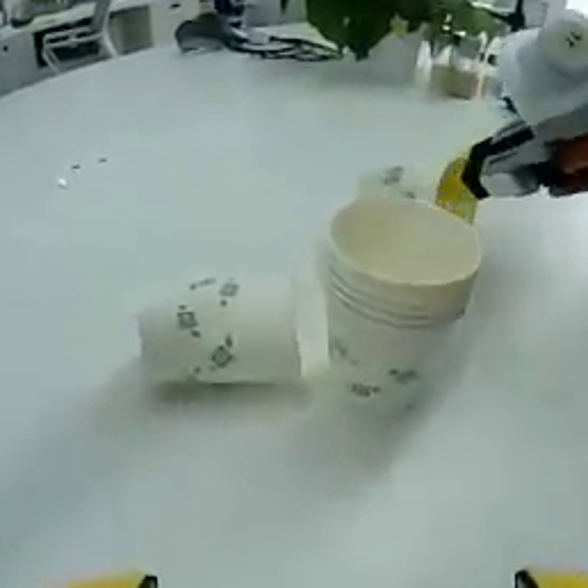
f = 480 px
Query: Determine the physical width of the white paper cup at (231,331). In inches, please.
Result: Roughly 2.3 inches
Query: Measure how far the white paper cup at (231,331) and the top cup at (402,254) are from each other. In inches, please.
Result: Roughly 3.8 inches
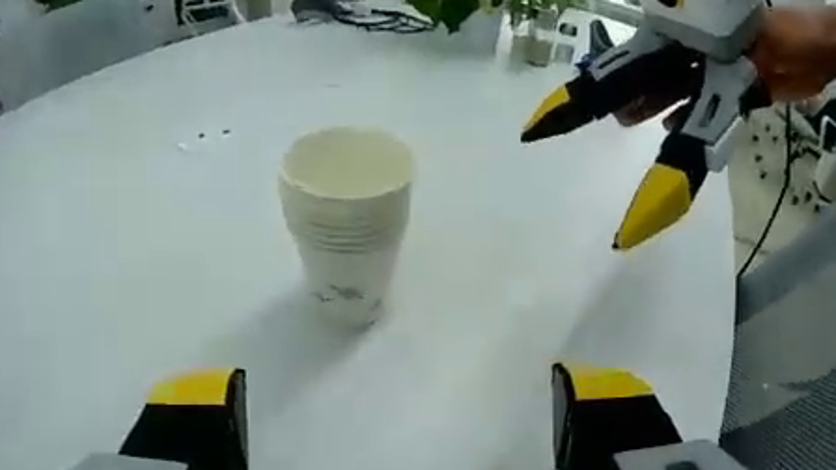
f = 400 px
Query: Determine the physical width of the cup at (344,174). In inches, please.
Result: Roughly 2.5 inches
